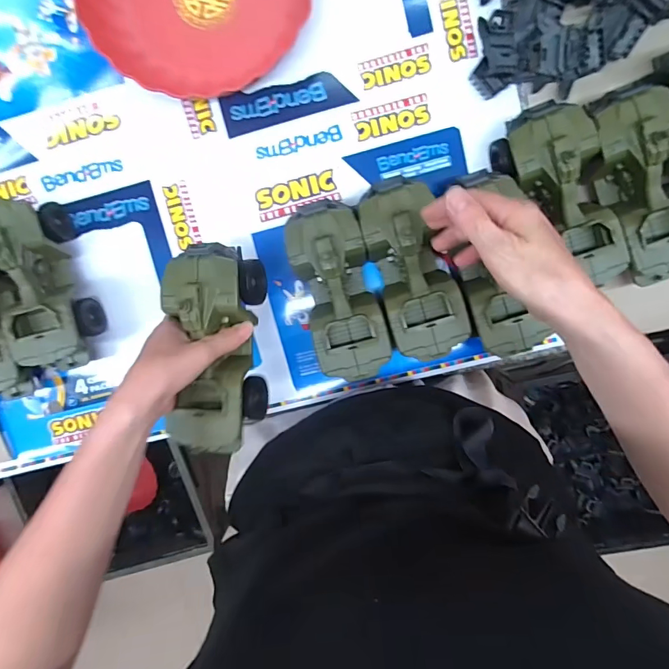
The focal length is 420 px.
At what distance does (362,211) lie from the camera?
42.1 centimetres

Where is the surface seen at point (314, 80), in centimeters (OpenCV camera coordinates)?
(-2.3, -28.1, 46.2)

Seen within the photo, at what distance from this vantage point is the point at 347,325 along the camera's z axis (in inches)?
18.20

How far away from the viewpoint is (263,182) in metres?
0.480

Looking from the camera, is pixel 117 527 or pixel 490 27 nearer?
pixel 117 527

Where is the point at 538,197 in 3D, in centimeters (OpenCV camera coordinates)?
(21.4, -14.3, 43.7)

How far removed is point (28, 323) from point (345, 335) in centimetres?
35.7

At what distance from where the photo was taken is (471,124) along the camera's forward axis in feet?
1.506

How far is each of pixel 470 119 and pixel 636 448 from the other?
36.2 cm

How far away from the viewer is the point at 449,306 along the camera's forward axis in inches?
17.17

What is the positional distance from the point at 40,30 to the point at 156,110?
0.154 m

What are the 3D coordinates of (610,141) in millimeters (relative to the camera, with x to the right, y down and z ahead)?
(261, -183, 395)

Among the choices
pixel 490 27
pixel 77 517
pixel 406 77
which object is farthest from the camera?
pixel 406 77

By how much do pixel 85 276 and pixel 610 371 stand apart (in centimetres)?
54.3

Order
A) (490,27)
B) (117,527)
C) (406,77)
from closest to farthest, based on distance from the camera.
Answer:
(117,527) → (490,27) → (406,77)

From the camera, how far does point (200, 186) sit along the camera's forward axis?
0.486 m

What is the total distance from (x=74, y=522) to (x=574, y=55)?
23.73 inches

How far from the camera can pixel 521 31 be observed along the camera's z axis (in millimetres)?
426

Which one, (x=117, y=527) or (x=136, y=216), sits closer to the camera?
(x=117, y=527)

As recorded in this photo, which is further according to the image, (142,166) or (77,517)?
(142,166)

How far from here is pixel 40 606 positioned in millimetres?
271

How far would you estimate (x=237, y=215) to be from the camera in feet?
1.602

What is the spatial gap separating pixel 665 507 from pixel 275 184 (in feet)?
1.530
